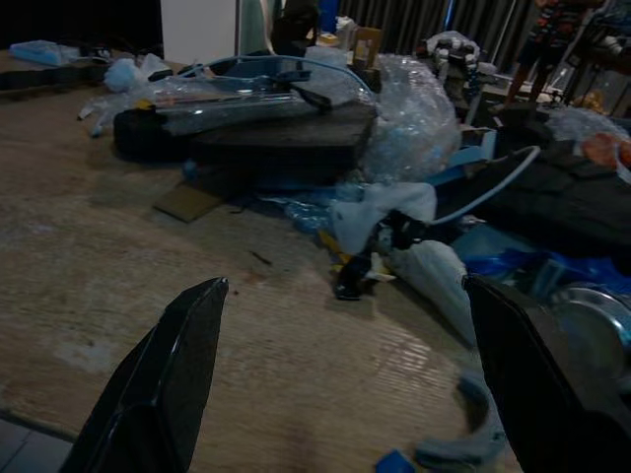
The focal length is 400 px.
* **depth of the spot at (182,398) (centimetres):** 7.6
* **spatial distance the spot at (162,285) to the dark flat slab seen at (286,137) (centimetres):** 15.3
* **depth offset the dark flat slab seen at (286,137) relative to the spot at (306,349) (centimetres):** 9.7
* **camera range to the spot at (522,212) (centimetres):** 30.1
* **lens-to-spot at (354,340) distance (centimetres):** 24.6
